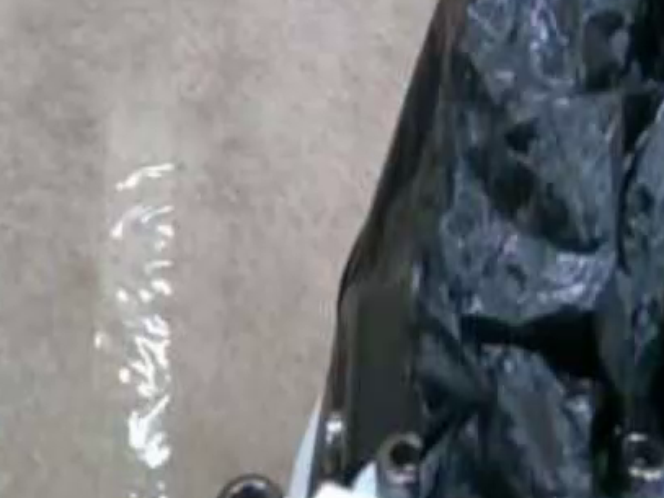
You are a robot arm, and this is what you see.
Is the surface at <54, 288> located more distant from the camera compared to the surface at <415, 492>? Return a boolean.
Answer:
True
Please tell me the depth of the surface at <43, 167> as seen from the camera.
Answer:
53.2 cm
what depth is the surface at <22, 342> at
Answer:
47.6 cm
